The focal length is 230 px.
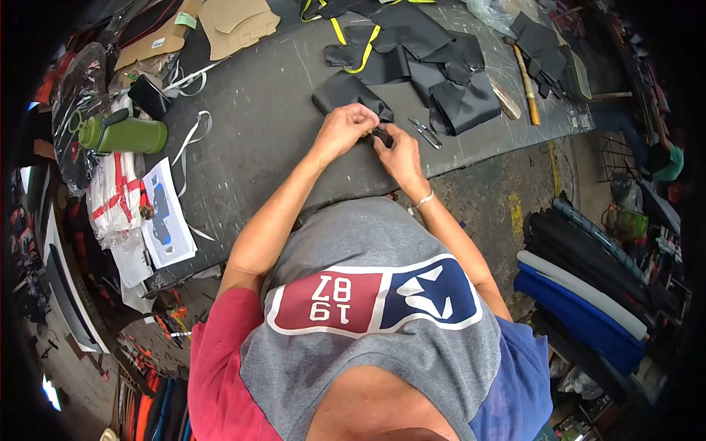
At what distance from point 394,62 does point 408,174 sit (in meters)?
0.299

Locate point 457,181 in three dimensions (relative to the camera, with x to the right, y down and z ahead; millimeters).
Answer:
(690, -340, 1428)

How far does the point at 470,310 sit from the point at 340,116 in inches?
13.57

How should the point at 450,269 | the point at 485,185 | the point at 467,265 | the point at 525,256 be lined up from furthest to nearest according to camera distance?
the point at 525,256 → the point at 485,185 → the point at 467,265 → the point at 450,269

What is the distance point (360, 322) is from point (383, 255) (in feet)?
0.338

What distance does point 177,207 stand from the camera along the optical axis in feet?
1.502

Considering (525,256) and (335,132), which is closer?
(335,132)

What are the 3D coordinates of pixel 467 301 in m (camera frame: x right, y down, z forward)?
(0.122, 0.079, 0.222)

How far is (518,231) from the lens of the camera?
160.7 cm

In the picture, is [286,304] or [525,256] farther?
[525,256]

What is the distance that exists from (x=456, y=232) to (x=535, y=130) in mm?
531

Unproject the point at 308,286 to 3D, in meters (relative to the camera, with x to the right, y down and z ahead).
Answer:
(-0.060, 0.068, 0.266)

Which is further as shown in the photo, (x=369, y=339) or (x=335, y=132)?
(x=335, y=132)

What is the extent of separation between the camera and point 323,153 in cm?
34.6

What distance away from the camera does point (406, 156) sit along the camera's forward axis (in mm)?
390

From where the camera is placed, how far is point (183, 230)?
473mm

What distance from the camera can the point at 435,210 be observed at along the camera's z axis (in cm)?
38.9

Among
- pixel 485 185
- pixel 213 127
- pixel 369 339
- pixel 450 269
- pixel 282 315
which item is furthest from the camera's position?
pixel 485 185

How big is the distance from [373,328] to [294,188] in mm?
239

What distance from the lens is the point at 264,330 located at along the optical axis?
19.5 cm

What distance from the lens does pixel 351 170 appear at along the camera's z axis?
49.5 cm

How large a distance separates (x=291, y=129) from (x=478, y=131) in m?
0.468

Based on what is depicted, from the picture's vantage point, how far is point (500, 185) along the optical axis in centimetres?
147.6
